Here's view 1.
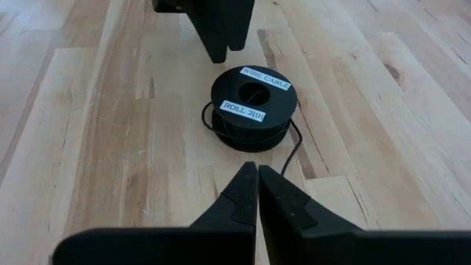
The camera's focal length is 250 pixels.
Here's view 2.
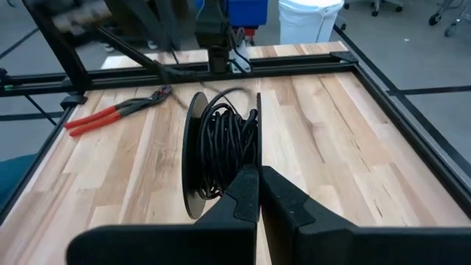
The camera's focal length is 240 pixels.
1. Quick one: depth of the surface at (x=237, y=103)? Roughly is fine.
The surface at (x=237, y=103) sits about 565 millimeters away.
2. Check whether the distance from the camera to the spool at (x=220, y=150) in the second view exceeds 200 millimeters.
no
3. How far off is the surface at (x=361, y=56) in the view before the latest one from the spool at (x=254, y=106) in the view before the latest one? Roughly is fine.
Around 171 millimeters, point to point.
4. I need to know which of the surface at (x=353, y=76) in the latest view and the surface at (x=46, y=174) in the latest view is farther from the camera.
The surface at (x=353, y=76) in the latest view is more distant.
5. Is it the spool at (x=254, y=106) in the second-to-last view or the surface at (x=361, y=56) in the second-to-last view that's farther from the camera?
The surface at (x=361, y=56) in the second-to-last view is more distant.
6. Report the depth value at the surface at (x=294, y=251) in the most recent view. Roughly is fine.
It's about 61 millimeters away.
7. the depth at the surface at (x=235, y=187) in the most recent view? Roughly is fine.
It's 79 millimeters away.
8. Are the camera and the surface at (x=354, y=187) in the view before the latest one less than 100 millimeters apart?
no
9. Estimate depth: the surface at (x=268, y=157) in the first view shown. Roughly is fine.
205 millimeters or so.
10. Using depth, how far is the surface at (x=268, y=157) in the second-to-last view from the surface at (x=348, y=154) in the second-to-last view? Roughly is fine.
Just about 67 millimeters.
